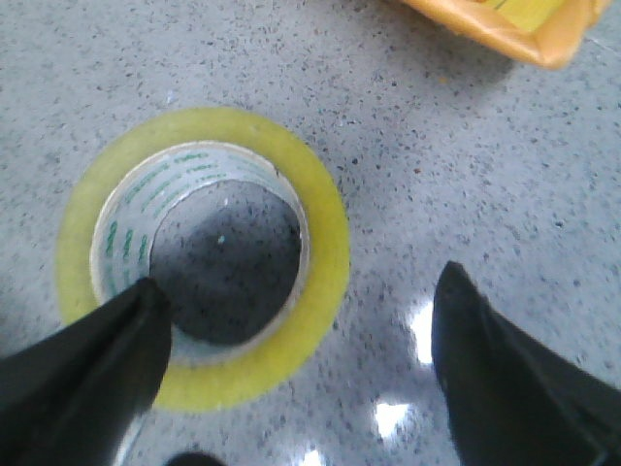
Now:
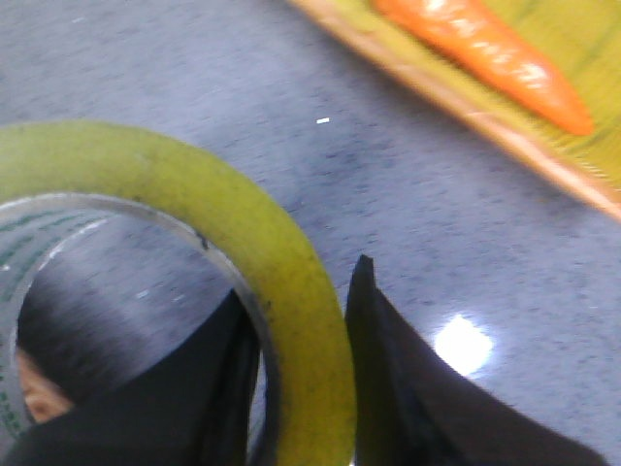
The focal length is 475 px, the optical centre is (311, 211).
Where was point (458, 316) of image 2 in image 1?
hidden
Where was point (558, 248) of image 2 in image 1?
[460, 131]
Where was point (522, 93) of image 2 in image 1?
out of view
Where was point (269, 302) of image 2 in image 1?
moved
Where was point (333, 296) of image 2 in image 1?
moved
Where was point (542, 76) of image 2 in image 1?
out of view
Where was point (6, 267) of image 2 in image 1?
moved
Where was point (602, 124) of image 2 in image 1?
out of view
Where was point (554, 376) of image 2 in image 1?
hidden
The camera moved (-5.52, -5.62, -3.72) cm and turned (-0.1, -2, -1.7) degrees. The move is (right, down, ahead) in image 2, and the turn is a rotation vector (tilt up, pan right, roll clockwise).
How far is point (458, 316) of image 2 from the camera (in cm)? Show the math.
Match in image 1: hidden, so can't triangulate
Depth by eye ≈ 26.0 cm
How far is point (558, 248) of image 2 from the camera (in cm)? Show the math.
Match in image 1: (460, 131)
Lens distortion: small
Without the rotation = (460, 131) rotated by (0.1, 2, 1.7) degrees = (481, 134)
Disparity in y = 134 − 248 = -114 px
Pixels from centre = 134 − 211 = -77 px
Depth = (focal length × move down − pixels from centre × move ahead) / disparity = (475 × (-5.62) − (-77) × (-3.72)) / (-114) = (-2669.5 − 286.44) / (-114) = -2955.94 / (-114) = 25.9 cm
